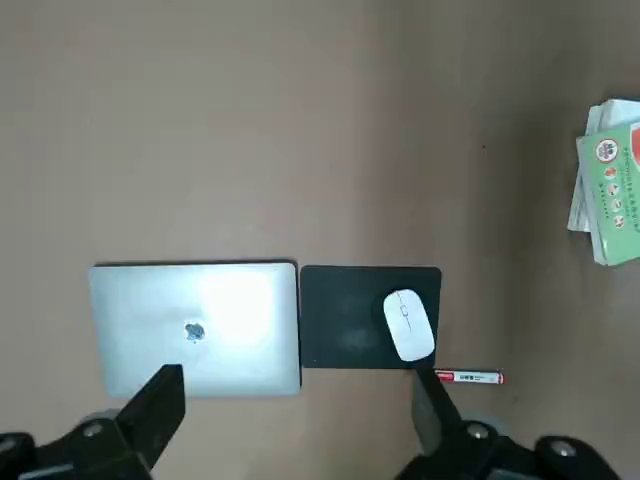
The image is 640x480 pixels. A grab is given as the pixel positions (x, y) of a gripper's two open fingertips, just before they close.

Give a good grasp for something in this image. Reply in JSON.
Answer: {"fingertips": [[382, 331], [432, 315]]}

